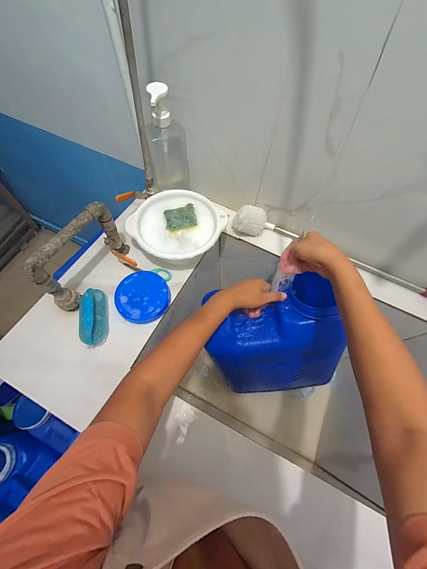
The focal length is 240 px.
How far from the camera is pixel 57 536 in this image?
163 mm

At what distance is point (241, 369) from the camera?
0.612 m

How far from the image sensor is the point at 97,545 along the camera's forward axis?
175mm

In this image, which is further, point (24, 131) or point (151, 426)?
point (24, 131)

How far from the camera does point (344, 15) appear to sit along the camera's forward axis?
317 millimetres

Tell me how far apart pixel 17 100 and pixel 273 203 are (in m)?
1.047

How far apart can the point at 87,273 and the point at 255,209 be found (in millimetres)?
447

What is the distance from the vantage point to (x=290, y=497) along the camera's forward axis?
0.403m

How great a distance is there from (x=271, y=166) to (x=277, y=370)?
49.0cm

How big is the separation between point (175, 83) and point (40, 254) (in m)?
0.435

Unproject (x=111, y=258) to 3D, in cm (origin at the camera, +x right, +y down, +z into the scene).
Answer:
(-25.4, -6.5, 59.1)

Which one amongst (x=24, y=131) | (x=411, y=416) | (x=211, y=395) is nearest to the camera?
(x=411, y=416)

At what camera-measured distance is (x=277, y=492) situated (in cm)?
40.7

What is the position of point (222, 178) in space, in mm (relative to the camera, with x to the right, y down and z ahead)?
(25, -275, 611)

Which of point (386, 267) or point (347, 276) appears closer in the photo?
point (347, 276)

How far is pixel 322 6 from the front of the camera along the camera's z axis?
1.041 feet

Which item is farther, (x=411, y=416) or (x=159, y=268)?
(x=159, y=268)

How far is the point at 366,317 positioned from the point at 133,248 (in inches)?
21.21

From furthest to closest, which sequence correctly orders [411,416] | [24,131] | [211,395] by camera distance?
[24,131], [211,395], [411,416]

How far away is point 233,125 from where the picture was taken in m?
0.508

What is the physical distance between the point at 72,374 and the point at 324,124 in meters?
0.810

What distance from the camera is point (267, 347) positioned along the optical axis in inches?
19.80

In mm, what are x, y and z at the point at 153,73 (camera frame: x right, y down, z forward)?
(-125, -436, 488)
